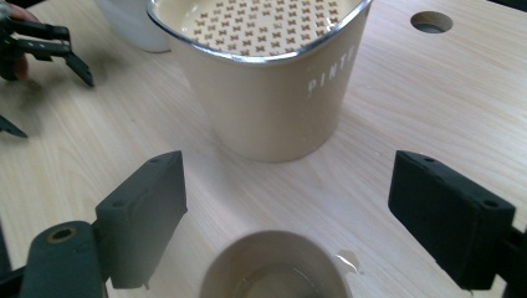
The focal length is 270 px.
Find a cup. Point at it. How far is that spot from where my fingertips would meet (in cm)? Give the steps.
Where the fingertips would meet: at (284, 164), depth ~ 11.2 cm
Cup: at (274, 263), depth ~ 18.7 cm
Ahead = object depth - fingertip depth = 18.7 - 11.2 = 7.5 cm
Right of the fingertips ~ -0.1 cm
Down from the fingertips ~ 7.3 cm
Distance = sqrt(ahead**2 + right**2 + down**2) = sqrt(7.5**2 + (-0.1)**2 + 7.3**2) = 10.5 cm
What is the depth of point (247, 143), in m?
0.236
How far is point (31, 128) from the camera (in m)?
0.319
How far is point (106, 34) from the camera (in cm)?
41.6
